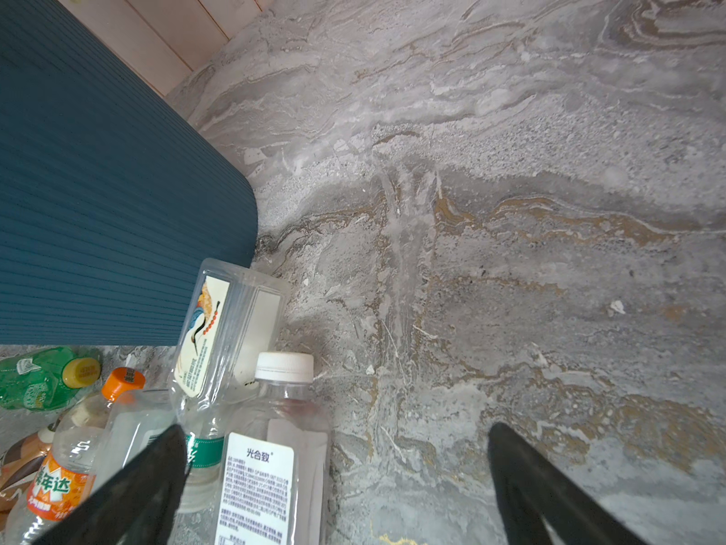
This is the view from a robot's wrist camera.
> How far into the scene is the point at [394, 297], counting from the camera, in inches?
8.7 in
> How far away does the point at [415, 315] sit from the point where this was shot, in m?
0.212 m
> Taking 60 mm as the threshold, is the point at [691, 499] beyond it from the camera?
yes
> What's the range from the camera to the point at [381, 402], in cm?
20.6 cm
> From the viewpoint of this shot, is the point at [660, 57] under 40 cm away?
yes
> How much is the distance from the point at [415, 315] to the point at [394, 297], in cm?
2.0 cm
